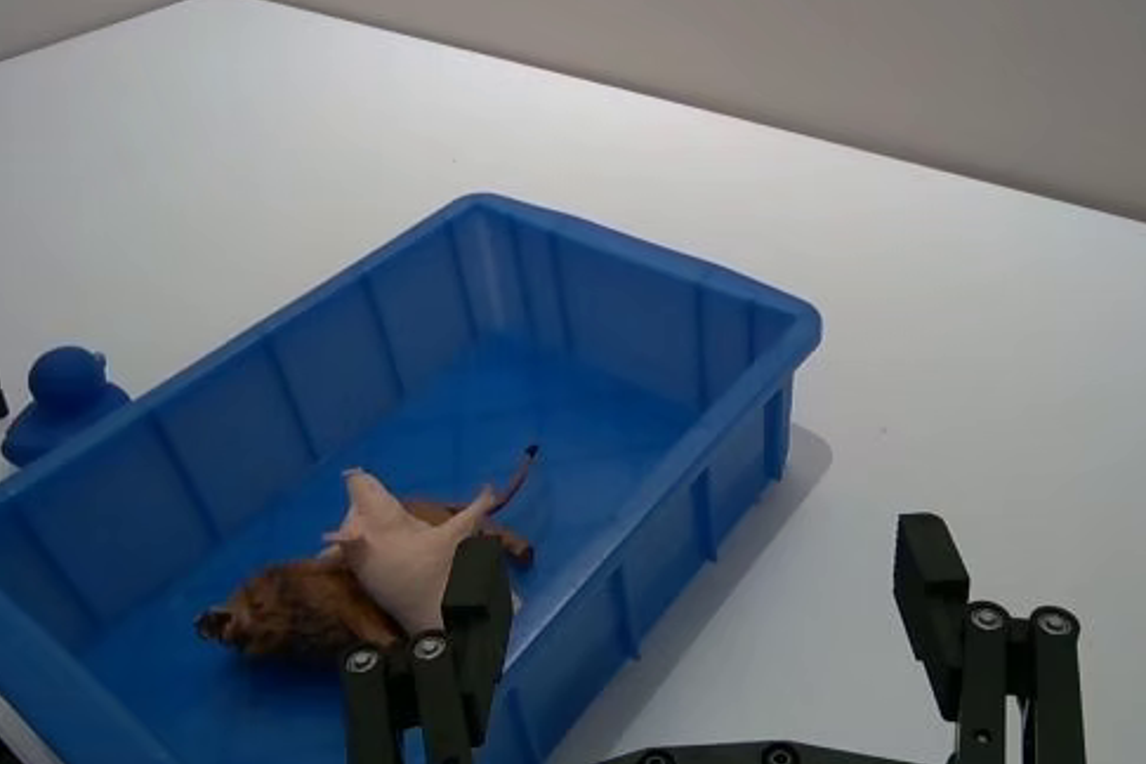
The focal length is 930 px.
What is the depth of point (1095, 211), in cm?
51.4
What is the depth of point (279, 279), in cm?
49.5
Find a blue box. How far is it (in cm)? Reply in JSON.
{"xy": [508, 326], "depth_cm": 43.6}
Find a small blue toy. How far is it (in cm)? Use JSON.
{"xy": [74, 394], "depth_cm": 37.9}
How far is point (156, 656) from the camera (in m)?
0.311
